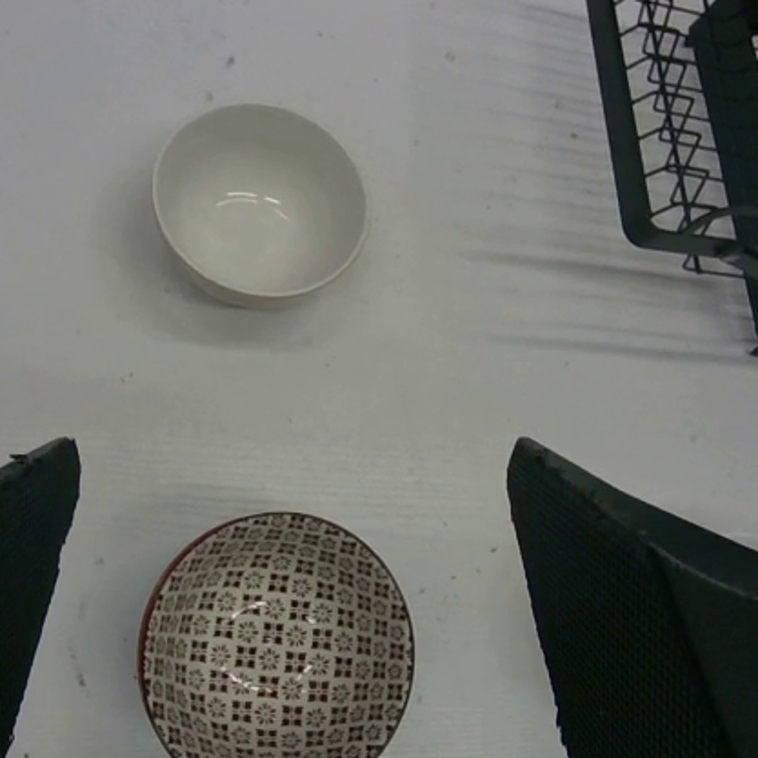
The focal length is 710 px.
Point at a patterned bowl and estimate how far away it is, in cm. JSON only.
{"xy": [279, 653], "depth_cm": 34.3}
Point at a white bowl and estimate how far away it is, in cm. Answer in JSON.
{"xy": [260, 204], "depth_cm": 44.0}
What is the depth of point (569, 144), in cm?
51.9
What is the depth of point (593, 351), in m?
0.470
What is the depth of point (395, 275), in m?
0.449
